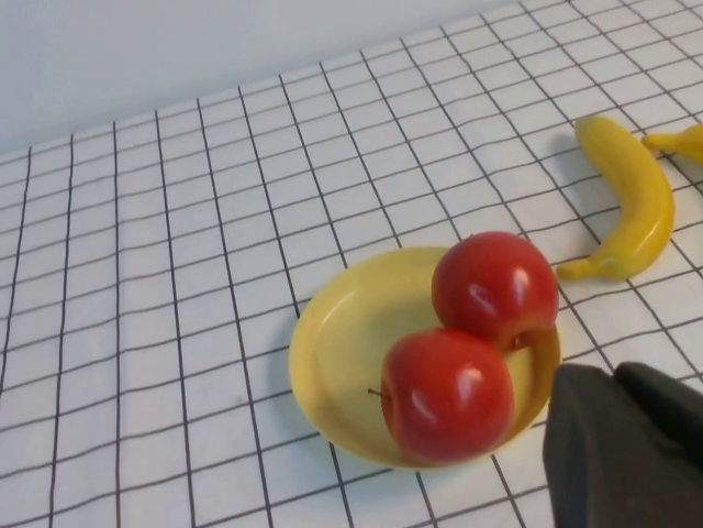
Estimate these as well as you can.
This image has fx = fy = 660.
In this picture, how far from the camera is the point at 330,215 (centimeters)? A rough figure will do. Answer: 58 cm
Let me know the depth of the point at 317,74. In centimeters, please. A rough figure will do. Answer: 73 cm
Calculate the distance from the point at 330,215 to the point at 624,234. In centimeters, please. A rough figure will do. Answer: 24 cm
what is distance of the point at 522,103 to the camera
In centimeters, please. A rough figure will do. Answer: 63 cm
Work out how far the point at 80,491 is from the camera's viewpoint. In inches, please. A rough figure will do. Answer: 18 in
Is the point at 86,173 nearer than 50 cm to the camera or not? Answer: No
